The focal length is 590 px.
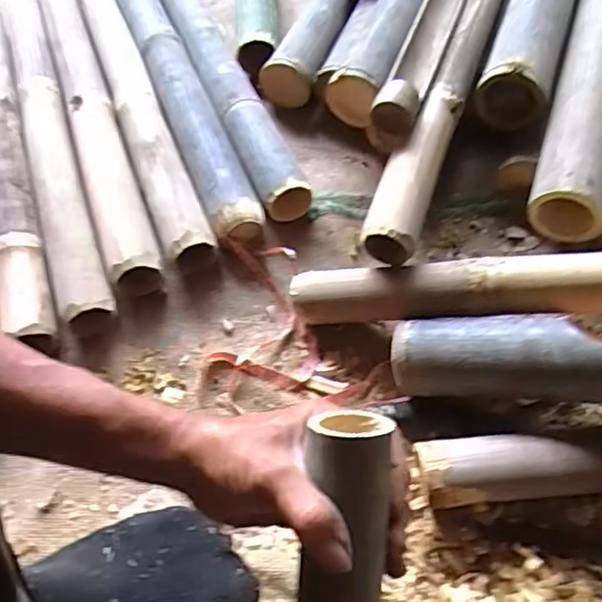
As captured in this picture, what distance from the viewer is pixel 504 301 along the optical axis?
0.56m

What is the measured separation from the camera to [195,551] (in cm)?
46.8

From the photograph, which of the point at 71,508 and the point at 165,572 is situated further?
the point at 71,508

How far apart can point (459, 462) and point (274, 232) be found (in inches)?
12.78

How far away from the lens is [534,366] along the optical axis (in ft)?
1.66

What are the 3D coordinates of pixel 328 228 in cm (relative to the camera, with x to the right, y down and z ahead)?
(3.2, -8.7, 69.4)

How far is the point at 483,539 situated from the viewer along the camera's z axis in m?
0.53

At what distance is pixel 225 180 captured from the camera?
0.68m

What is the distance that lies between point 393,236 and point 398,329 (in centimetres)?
9.0

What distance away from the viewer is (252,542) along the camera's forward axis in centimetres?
54.8

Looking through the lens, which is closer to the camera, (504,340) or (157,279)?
(504,340)

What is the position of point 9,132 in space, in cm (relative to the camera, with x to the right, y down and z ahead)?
(-38.0, -22.1, 75.6)

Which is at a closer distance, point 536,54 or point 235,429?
point 235,429

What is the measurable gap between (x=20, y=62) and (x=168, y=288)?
1.431 feet

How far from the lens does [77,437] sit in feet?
1.25

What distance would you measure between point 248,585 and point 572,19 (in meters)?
0.73

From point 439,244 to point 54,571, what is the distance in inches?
19.35

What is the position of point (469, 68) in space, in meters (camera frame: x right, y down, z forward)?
(0.199, -0.276, 0.675)

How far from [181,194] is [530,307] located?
1.305 feet

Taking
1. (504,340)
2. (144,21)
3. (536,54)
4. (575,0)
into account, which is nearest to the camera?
(504,340)

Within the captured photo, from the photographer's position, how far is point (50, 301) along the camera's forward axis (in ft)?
2.12

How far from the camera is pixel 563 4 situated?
71.7 cm

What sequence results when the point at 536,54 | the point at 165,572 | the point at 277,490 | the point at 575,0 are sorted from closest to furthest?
the point at 277,490 → the point at 165,572 → the point at 536,54 → the point at 575,0
